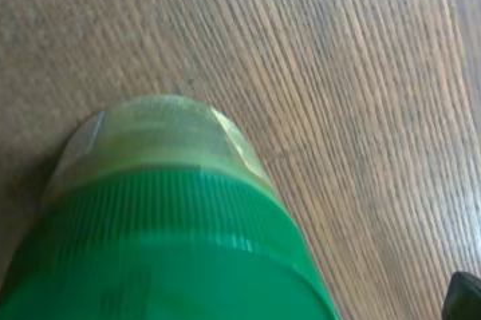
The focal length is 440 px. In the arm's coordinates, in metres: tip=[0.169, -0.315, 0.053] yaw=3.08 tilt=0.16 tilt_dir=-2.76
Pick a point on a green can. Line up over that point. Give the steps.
Green can: at (165, 287)
Spot straight below the gripper: (221, 296)
Error right in the picture ≈ -0.012 m
Error up in the picture ≈ 0.019 m
Picture right, in the arm's axes = (cos(yaw), sin(yaw)) = (cos(3.08), sin(3.08)) = (-0.998, 0.062)
Picture up, in the arm's axes = (-sin(yaw), cos(yaw)) = (-0.062, -0.998)
Move = error right * picture right + error up * picture up = -0.012 * (-0.998, 0.062) + 0.019 * (-0.062, -0.998) = (0.011, -0.020) m
Goal = tip + move = (0.169, -0.315) + (0.011, -0.020) = (0.180, -0.335) m
Length of the move = sqrt(0.011^2 + (-0.020)^2) = 0.023 m
Lined up already (within 0.02 m)? 0.023 >= 0.02, so no
